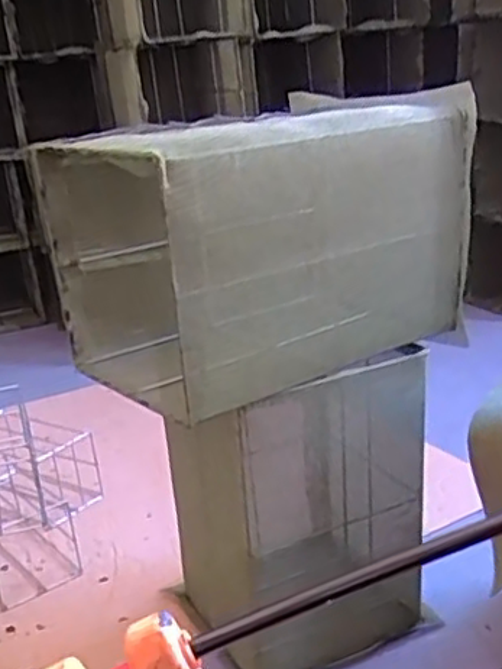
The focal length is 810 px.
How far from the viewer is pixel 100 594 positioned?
1.251 m

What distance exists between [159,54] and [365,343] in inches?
58.77

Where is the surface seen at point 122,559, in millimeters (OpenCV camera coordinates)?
(-220, 385, 1348)

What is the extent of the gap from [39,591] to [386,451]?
24.70 inches

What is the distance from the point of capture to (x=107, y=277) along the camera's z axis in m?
1.036

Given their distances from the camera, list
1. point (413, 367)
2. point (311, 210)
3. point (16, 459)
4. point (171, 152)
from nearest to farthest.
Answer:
point (171, 152), point (311, 210), point (413, 367), point (16, 459)

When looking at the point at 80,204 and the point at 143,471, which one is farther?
the point at 143,471

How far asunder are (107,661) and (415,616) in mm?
441

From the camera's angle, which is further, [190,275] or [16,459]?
[16,459]

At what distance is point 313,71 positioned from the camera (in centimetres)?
244.8

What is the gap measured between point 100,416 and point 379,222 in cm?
110.7

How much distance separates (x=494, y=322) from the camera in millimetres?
2302

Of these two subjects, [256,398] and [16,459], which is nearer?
[256,398]

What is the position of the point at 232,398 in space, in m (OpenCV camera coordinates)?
(-0.020, 0.071, 0.863)

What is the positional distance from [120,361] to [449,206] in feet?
1.459

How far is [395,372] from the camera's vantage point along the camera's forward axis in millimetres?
986

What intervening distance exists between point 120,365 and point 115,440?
0.773 m

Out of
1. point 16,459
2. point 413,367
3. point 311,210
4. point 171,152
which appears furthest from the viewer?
point 16,459

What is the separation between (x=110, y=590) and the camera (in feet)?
4.127

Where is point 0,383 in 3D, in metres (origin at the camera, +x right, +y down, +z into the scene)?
(-0.688, 0.142, 2.254)

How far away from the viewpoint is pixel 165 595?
1244 millimetres

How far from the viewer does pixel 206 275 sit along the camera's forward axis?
810 mm

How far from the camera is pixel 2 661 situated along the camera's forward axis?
111.3 centimetres
